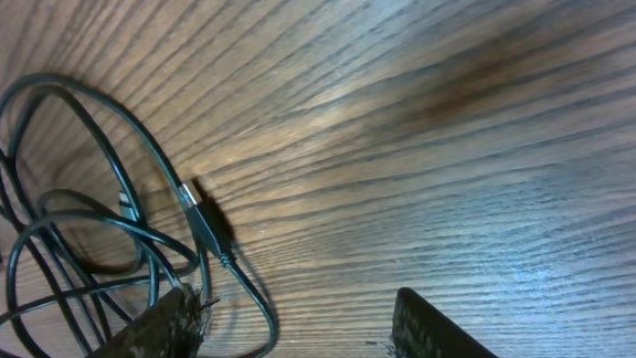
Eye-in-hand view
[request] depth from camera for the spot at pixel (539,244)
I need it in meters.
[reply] Maybe 0.132 meters.
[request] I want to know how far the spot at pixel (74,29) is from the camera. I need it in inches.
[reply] Estimated at 6.8 inches.
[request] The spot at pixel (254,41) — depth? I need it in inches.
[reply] 5.5 inches.
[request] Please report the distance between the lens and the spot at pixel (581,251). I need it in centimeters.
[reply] The depth is 12.7 centimeters.
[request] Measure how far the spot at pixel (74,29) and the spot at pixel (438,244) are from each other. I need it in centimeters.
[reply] Just about 20.2 centimeters.
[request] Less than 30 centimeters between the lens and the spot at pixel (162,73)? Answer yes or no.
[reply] Yes.
